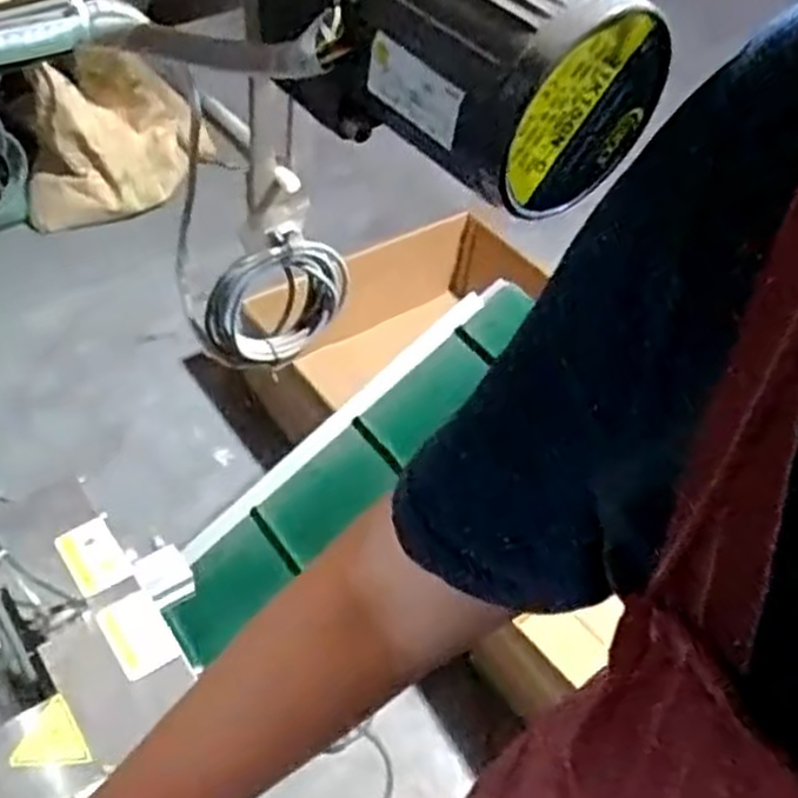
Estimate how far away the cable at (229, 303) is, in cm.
49.7
